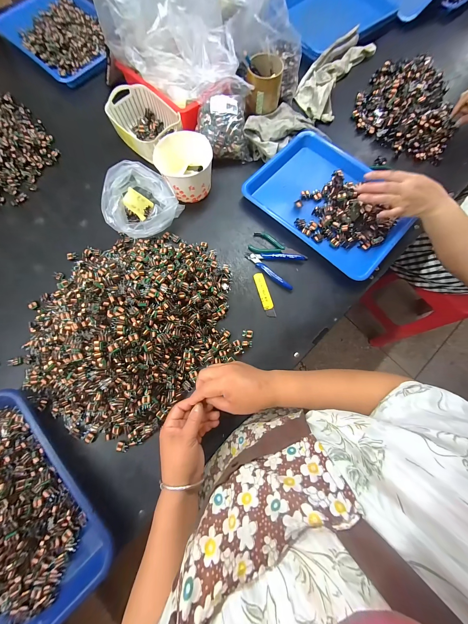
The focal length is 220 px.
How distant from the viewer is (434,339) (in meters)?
1.065

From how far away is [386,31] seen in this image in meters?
0.633

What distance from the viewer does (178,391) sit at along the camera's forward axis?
1.288 ft

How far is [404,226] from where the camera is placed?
1.482 ft

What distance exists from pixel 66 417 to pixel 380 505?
18.21 inches

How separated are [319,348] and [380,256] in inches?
27.65

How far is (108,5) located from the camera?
40.4 centimetres

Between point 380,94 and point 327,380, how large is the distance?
709mm

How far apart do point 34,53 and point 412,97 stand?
0.967m

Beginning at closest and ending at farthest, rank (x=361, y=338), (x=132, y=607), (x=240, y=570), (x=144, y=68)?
1. (x=240, y=570)
2. (x=132, y=607)
3. (x=144, y=68)
4. (x=361, y=338)

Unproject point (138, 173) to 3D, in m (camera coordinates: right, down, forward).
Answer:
(-0.188, -0.272, 0.428)

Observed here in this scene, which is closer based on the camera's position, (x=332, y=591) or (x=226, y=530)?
(x=332, y=591)

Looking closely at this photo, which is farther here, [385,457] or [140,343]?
[140,343]

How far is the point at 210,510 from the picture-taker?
0.775ft

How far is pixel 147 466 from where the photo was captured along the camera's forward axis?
0.384 metres

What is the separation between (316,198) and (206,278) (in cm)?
31.5

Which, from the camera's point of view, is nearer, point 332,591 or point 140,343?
point 332,591

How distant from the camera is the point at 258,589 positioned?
6.99 inches

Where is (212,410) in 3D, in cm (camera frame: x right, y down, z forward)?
(-3.5, 16.0, 35.3)

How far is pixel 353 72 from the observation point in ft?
1.934

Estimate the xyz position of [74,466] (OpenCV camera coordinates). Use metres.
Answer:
(-0.258, 0.250, 0.351)

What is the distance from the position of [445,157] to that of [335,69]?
0.360 m

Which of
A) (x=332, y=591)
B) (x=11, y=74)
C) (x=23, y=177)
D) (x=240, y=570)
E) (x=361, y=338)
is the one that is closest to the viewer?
(x=332, y=591)
